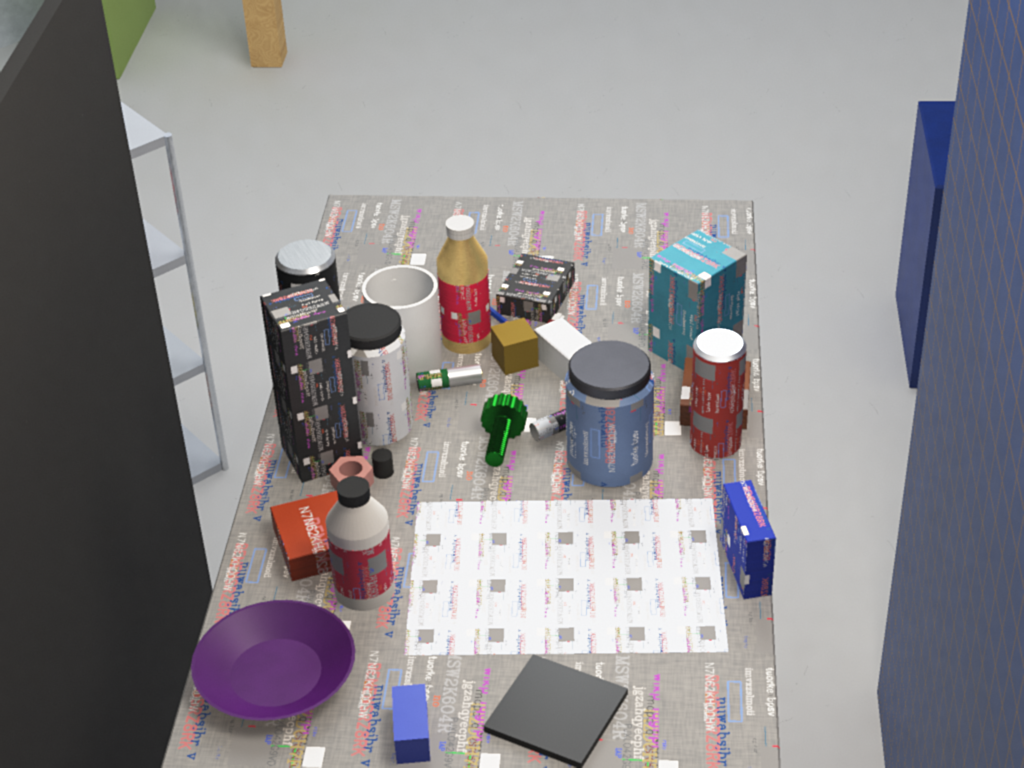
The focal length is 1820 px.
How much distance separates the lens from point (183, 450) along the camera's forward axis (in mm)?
2593

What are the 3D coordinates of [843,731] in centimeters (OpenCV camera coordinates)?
(50.1, 52.5, 274.6)

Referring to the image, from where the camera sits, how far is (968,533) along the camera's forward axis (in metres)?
2.01

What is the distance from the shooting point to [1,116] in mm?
1855

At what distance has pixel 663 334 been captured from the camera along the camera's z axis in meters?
1.99

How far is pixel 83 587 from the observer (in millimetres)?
2154

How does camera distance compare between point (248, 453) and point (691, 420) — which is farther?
point (248, 453)

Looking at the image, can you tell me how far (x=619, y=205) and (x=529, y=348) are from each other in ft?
1.14

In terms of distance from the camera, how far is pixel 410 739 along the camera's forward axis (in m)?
1.55

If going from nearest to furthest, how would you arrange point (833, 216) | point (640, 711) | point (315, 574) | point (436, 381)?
point (640, 711), point (315, 574), point (436, 381), point (833, 216)

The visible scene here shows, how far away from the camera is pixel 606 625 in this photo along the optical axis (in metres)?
1.69

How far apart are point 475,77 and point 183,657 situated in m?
2.14

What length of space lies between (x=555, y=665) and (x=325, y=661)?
0.21 meters

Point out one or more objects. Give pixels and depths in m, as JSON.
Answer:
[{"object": "bottle", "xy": [360, 547], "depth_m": 1.670}, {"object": "cap", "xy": [382, 463], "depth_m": 1.855}]

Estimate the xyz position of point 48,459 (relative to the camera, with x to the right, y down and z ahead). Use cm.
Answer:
(-51.6, 8.4, 202.1)

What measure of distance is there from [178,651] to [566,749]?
1150mm

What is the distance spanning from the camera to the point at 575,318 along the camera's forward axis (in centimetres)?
207.8

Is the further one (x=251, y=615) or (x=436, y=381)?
(x=436, y=381)
